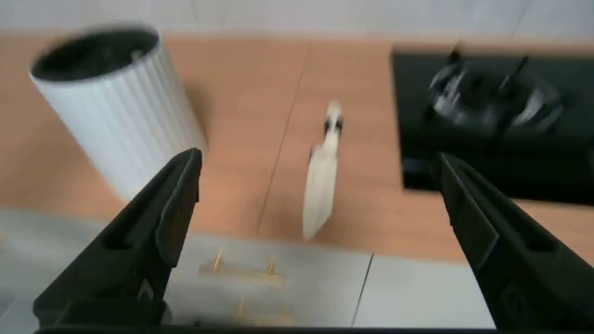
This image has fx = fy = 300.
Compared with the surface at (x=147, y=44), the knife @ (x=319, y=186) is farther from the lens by 0.070 m.
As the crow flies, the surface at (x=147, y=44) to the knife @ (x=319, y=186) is 0.291 m.
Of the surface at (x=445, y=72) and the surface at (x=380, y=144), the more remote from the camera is the surface at (x=445, y=72).
